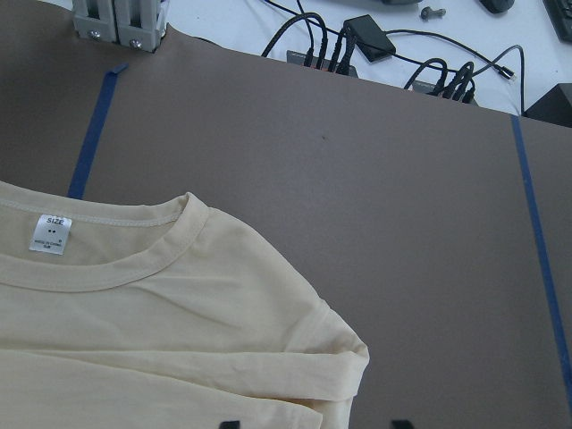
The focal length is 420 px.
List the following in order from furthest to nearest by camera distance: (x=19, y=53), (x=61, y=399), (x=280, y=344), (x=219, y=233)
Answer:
(x=19, y=53) → (x=219, y=233) → (x=280, y=344) → (x=61, y=399)

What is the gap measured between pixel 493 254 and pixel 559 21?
23.02 inches

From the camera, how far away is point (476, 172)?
0.403 m

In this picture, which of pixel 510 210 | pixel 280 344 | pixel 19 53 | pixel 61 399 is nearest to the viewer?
pixel 61 399

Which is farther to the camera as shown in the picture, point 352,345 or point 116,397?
point 352,345

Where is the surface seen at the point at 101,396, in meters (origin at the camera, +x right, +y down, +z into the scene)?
(-0.111, 0.107, 0.248)

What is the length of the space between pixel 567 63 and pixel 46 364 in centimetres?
83.9

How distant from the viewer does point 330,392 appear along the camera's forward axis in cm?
26.7

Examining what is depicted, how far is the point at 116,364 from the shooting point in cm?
25.6

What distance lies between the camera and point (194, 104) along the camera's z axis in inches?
13.91

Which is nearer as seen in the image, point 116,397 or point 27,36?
point 116,397

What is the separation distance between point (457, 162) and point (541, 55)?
441 mm

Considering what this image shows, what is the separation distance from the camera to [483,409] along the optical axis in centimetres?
30.7

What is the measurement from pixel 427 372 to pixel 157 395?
19.1 cm

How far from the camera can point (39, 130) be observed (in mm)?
309

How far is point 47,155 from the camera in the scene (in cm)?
30.2

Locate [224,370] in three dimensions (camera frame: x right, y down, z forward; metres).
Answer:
(-0.039, 0.098, 0.265)

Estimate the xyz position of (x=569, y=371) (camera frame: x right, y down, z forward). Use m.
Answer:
(0.232, 0.127, 0.338)

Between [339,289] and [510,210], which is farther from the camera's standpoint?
[510,210]

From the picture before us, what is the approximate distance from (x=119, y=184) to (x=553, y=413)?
0.374 meters

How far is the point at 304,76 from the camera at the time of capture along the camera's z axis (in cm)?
39.8

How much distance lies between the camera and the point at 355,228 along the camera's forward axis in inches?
13.51

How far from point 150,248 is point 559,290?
0.350 meters
